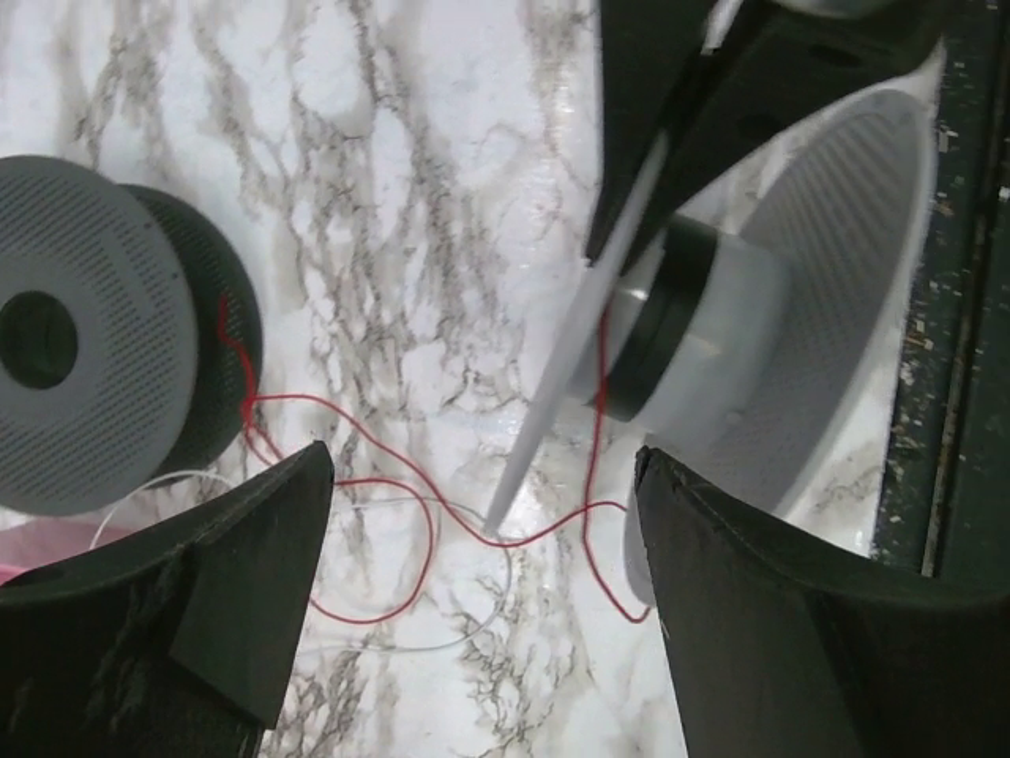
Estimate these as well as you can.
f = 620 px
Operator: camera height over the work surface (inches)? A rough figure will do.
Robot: 14
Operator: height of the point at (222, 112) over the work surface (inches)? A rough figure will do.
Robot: 0
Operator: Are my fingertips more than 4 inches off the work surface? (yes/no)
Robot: Yes
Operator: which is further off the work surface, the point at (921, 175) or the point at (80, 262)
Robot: point at (921, 175)
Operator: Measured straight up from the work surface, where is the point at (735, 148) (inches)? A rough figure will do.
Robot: 9
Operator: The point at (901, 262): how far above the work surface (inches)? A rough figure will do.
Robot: 8
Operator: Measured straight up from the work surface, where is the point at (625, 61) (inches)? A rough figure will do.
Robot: 9
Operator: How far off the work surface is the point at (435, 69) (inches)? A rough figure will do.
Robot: 0
